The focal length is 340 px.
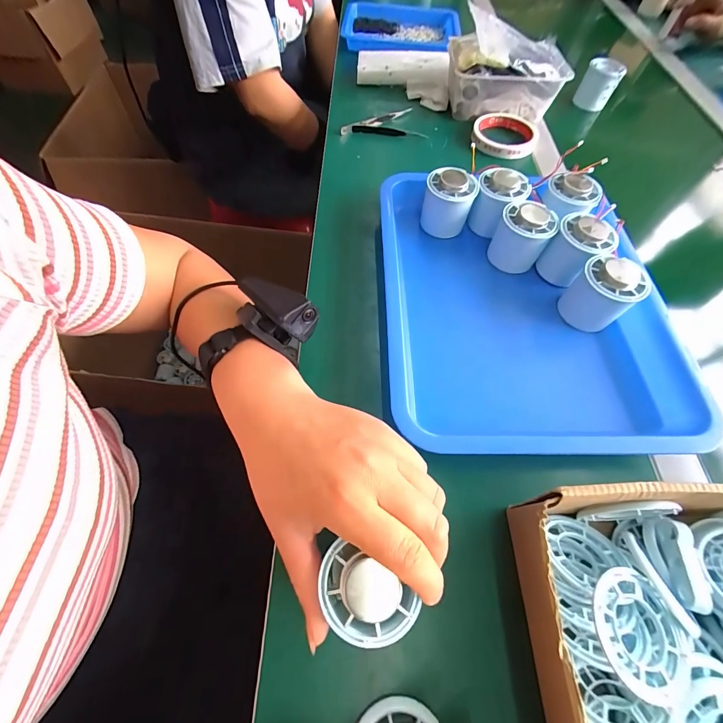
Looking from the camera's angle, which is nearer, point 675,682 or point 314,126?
point 675,682

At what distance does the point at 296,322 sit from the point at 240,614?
0.43 metres

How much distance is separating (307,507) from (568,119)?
2.487 ft

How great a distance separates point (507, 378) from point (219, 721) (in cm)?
51.2

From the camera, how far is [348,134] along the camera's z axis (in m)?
0.49

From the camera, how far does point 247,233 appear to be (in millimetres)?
807

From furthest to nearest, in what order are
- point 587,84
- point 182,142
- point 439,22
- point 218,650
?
point 182,142 > point 439,22 > point 587,84 > point 218,650

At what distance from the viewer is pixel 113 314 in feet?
0.85

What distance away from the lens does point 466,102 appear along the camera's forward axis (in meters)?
0.50

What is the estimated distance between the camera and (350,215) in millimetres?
465

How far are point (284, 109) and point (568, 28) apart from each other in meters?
0.91

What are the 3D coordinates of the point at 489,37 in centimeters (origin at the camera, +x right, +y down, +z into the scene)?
(17.9, -45.4, 47.2)

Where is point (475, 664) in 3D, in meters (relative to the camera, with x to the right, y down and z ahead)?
(0.073, 0.194, 0.216)

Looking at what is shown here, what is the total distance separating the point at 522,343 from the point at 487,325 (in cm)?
4.8

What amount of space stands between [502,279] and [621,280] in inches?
4.60

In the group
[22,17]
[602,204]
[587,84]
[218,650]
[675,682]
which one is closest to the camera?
[675,682]

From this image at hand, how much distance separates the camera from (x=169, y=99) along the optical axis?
67.5cm

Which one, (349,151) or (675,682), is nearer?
(675,682)

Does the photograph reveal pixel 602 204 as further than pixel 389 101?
No

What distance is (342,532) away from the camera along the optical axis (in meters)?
0.17

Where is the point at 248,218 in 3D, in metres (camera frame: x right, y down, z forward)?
(-0.305, -0.384, 0.909)

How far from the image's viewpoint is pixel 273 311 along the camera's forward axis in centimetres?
23.6

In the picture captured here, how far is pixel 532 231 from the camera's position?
12.77 inches
